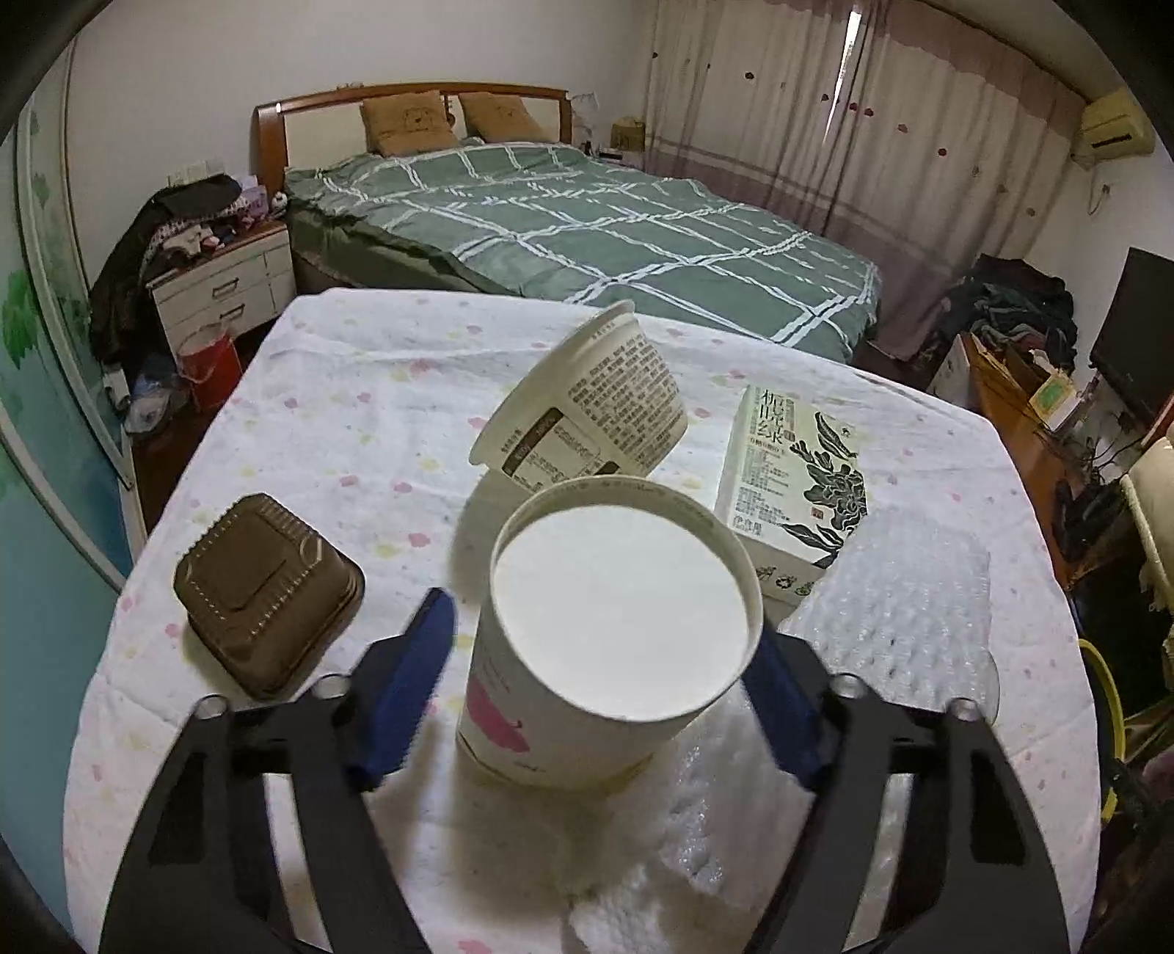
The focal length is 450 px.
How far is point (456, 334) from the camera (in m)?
0.261
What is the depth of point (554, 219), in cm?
110.7
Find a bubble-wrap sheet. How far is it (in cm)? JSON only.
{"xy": [903, 596], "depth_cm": 10.9}
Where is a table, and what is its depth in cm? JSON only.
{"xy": [354, 412], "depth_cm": 21.8}
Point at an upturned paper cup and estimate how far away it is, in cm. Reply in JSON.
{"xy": [593, 660], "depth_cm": 7.1}
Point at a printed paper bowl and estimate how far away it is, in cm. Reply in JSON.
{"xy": [583, 414], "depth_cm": 14.5}
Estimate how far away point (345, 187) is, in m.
1.228
